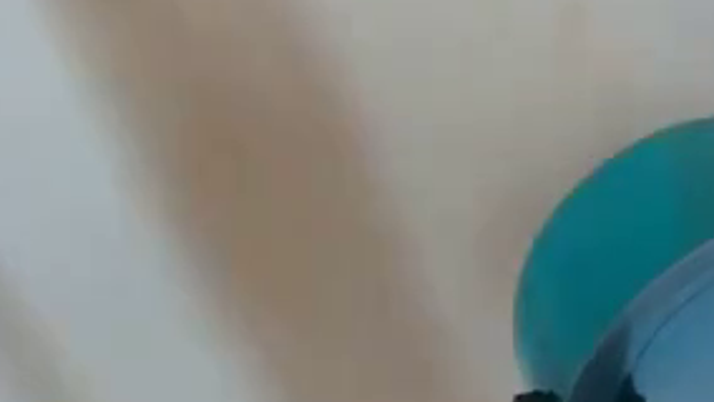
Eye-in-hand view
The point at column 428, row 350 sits 15.0 cm from the camera.
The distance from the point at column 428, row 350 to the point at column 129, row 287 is 5.5 cm.
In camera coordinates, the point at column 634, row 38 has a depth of 13.4 cm.
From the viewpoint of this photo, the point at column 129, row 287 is 15.2 cm away.
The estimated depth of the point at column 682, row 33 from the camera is 13.3 cm.
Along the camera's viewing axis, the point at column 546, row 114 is 13.8 cm out.
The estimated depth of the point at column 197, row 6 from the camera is 14.0 cm.
